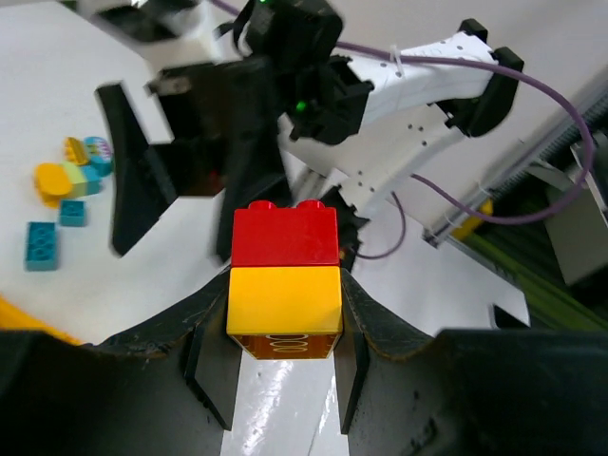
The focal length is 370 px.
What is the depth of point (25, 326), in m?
0.36
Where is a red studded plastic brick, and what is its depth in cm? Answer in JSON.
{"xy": [286, 237], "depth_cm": 11.4}
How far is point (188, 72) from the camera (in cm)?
25.1
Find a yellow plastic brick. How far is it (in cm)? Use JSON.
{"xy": [286, 299], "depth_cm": 10.5}
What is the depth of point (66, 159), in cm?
58.9
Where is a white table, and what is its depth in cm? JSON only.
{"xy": [28, 115], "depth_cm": 60.9}
